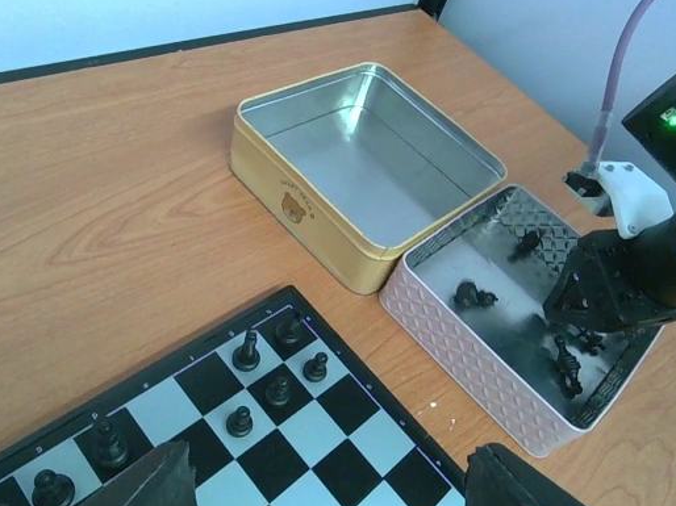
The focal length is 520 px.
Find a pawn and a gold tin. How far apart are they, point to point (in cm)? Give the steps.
Pawn: at (53, 494), depth: about 25.2 cm
Gold tin: at (350, 157), depth: about 49.9 cm
Gap across the image: about 27.9 cm
Depth gap = 49.9 - 25.2 = 24.7 cm
Total distance = sqrt(gap across the image^2 + depth gap^2) = sqrt(27.9^2 + 24.7^2) = 37.3 cm
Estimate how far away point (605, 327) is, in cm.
34.7
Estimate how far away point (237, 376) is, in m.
0.324
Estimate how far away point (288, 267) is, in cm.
40.5
